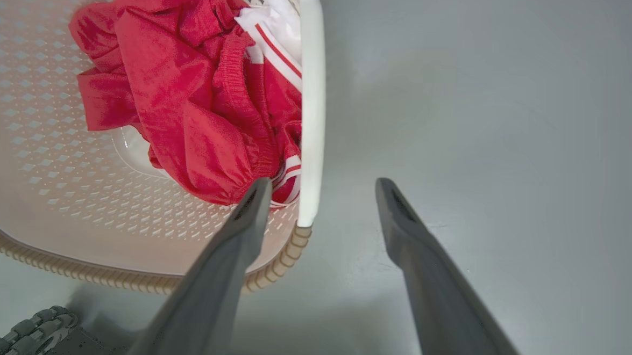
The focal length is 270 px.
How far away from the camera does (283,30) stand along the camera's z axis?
10.38 inches

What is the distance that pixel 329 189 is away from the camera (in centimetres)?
33.3

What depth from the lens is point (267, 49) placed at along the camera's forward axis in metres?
0.266

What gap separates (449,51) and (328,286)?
1.090ft

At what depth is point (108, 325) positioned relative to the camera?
1.420 ft

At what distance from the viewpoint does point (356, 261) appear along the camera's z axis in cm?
36.4

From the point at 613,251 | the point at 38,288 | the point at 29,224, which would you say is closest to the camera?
the point at 29,224

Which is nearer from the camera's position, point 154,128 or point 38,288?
point 154,128

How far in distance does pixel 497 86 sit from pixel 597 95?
0.110 m

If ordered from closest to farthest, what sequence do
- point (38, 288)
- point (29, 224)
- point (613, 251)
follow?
point (29, 224)
point (613, 251)
point (38, 288)

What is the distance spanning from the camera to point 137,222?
266mm

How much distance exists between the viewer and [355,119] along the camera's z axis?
0.300m

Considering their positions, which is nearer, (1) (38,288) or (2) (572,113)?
(2) (572,113)

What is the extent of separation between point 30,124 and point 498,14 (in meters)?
0.492

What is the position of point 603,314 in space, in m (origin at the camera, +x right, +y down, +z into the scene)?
(0.386, 0.186, 0.338)

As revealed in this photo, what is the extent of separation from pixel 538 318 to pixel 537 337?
0.033 meters

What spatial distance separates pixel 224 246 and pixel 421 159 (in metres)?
0.270

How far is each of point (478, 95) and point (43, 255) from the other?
42.6 centimetres

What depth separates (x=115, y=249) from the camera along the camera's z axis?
0.230 m

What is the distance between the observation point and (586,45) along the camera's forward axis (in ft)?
0.847

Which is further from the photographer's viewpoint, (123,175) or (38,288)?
(38,288)

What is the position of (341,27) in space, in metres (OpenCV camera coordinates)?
(0.027, -0.161, 0.278)

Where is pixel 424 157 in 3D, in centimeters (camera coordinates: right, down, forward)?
(12.4, -2.4, 30.4)
